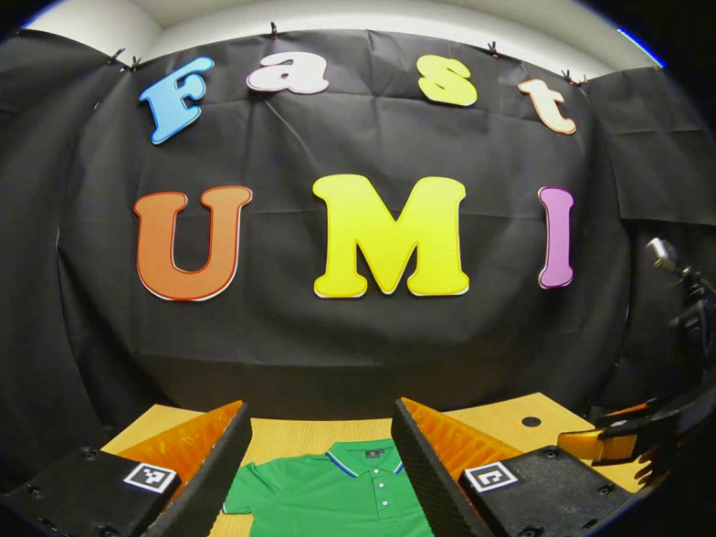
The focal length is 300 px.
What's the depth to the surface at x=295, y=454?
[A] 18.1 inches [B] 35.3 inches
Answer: [A]
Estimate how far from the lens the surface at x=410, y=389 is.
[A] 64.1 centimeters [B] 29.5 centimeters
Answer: [A]
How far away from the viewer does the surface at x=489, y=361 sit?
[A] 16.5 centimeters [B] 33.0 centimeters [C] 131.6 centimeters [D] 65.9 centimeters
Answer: [D]
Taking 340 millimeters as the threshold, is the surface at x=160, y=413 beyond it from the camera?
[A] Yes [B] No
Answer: [A]
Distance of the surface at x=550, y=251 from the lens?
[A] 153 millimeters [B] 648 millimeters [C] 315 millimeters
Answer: [B]
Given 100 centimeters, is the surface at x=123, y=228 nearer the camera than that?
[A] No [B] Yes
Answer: [B]
